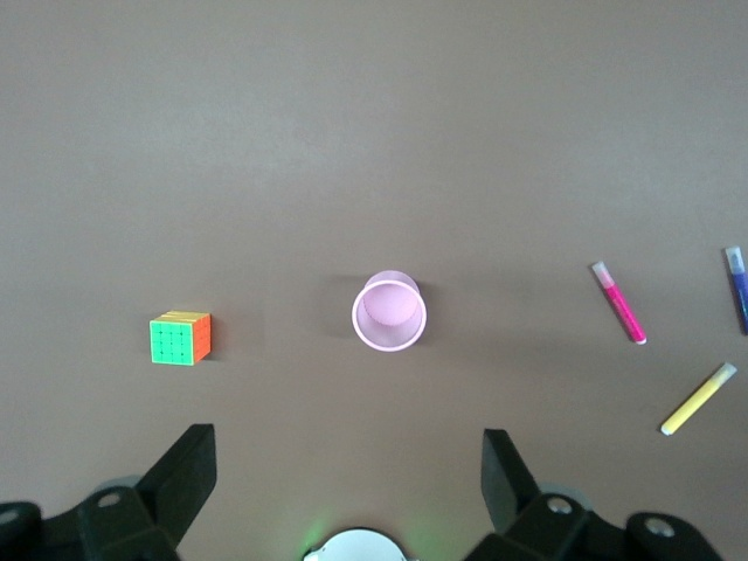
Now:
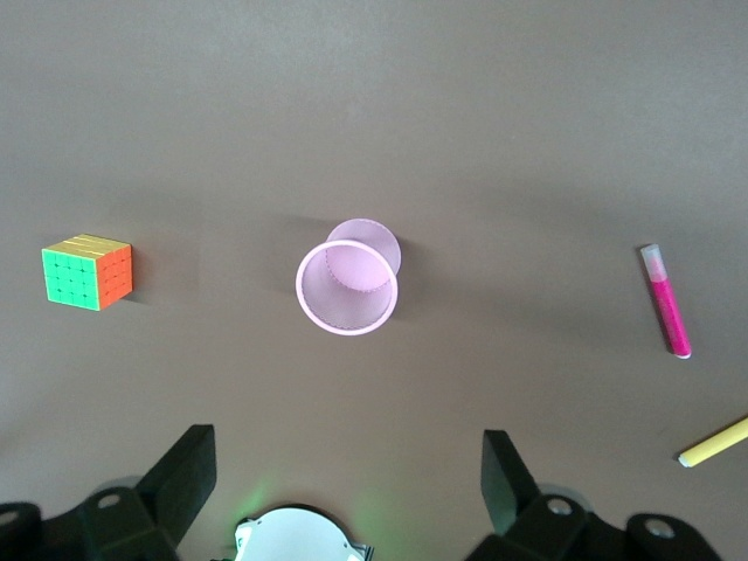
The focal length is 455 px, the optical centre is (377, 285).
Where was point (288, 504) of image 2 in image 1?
[349, 527]
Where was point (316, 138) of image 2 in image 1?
[349, 217]
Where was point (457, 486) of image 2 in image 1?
hidden
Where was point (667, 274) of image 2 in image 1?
[614, 280]
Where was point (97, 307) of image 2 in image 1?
[191, 363]
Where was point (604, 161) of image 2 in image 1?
[553, 208]
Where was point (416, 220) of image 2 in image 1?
[428, 266]
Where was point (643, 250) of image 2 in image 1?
[593, 267]
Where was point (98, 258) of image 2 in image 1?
[193, 323]
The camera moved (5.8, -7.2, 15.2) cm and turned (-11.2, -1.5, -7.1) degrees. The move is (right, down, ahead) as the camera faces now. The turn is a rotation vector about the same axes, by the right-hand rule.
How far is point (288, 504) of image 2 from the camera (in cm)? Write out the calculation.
Same point in image 1: (349, 527)
Lens distortion: small
Corrected for the turn = (349, 527) rotated by (11.2, 1.5, 7.1) degrees = (341, 418)
Shift in y = 418 − 504 = -86 px
Pixels from centre = 418 − 285 = 133 px
Depth = (focal length × move down − pixels from centre × move ahead) / shift = (455 × (-7.2) − 133 × 15.2) / (-86) = (-3276 − 2021.6) / (-86) = -5297.6 / (-86) = 61.6 cm
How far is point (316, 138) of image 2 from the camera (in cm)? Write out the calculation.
Same point in image 1: (349, 217)
Lens distortion: small
Corrected for the turn = (349, 217) rotated by (11.2, 1.5, 7.1) degrees = (375, 120)
Shift in x = 375 − 316 = 59 px
Pixels from centre = 375 − 377 = -2 px
Depth = (focal length × move right − pixels from centre × move ahead) / shift = (455 × 5.8 − (-2) × 15.2) / 59 = (2639 − (-30.4)) / 59 = 2669.4 / 59 = 45.2 cm
